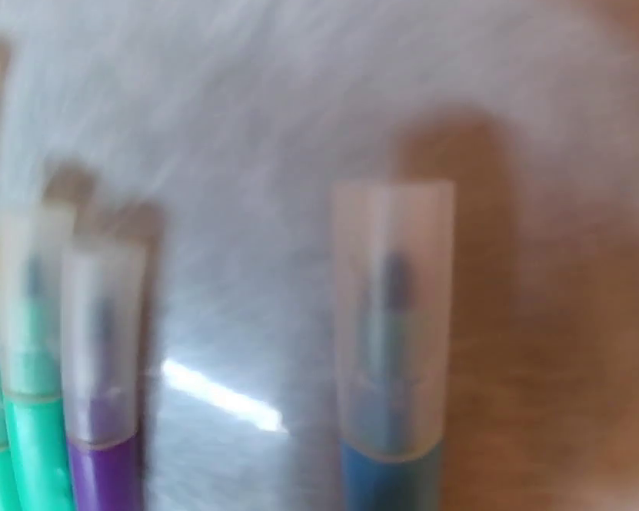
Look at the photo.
Prompt: Say which is more distant from the camera: the blue pen at (389, 499) or point (236, 424). Answer in JSON.
Response: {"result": "point (236, 424)"}

Prompt: Estimate the distance from the camera to point (500, 97). I need it in centimeters. Answer in JSON.
Response: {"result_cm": 7.4}

Prompt: What is the distance between the camera and point (351, 316)? I need it in centimeters. Answer in JSON.
Response: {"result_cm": 7.3}

